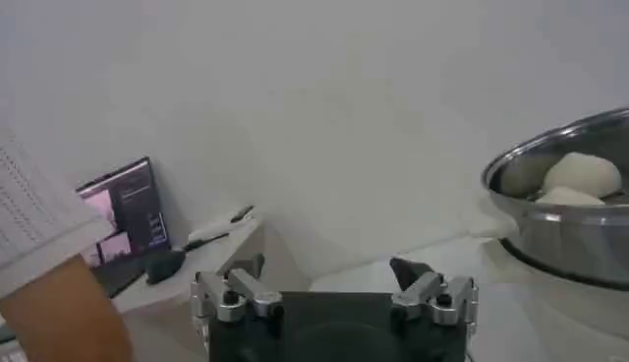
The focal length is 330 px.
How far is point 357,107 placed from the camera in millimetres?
708

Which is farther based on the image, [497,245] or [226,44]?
[226,44]

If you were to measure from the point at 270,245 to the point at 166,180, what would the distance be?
0.326 m

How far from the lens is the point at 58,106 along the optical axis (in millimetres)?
864

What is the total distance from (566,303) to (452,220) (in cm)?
43.0

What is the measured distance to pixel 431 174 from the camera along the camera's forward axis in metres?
0.714

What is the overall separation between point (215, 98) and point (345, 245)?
474 mm

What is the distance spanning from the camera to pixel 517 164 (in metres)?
0.440

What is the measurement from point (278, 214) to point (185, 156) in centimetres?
28.1

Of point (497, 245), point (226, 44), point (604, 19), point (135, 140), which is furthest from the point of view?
point (135, 140)

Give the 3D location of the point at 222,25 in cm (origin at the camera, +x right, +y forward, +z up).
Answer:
(-20.0, 71.8, 34.7)

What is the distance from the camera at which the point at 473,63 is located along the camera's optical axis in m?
0.634

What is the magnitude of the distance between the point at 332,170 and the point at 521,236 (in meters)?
0.476

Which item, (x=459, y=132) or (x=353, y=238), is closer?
(x=459, y=132)

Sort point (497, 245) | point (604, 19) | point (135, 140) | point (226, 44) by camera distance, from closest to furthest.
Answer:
1. point (497, 245)
2. point (604, 19)
3. point (226, 44)
4. point (135, 140)

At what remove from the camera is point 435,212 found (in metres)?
0.734

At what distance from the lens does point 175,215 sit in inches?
34.75

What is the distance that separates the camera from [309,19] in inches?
26.63

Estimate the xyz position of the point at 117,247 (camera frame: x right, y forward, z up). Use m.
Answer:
(-0.501, 0.828, -0.170)

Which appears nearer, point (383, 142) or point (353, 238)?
point (383, 142)

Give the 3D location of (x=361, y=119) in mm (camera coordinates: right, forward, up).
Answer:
(107, 712, 136)

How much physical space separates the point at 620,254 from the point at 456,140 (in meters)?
0.474

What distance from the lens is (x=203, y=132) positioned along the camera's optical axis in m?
0.798
